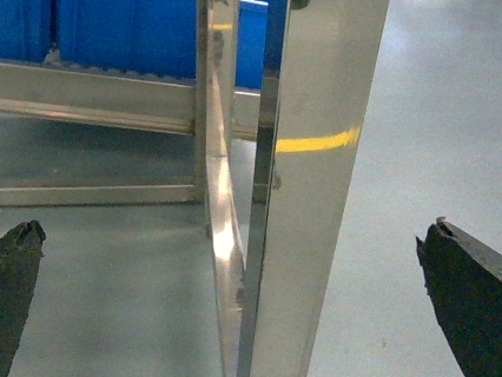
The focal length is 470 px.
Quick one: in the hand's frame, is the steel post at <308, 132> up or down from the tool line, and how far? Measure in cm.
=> 3.2 centimeters down
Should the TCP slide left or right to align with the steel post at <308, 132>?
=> right
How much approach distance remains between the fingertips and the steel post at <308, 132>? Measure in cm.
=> about 9.8 centimeters
